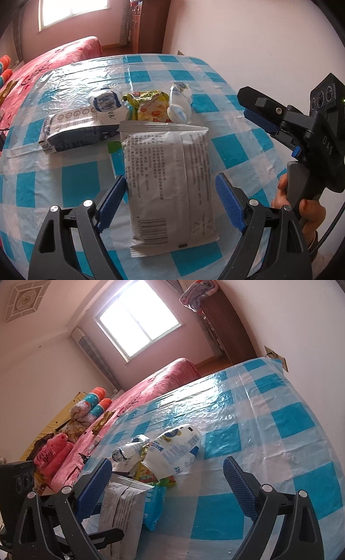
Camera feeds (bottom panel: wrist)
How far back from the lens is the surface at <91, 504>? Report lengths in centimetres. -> 7.0 cm
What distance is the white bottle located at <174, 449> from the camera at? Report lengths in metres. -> 0.197 m
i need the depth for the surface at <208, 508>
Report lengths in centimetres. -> 13.8 cm
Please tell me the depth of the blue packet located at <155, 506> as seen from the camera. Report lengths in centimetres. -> 15.3 cm
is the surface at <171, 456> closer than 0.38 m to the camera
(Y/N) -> Y
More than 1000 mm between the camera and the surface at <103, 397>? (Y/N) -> Y
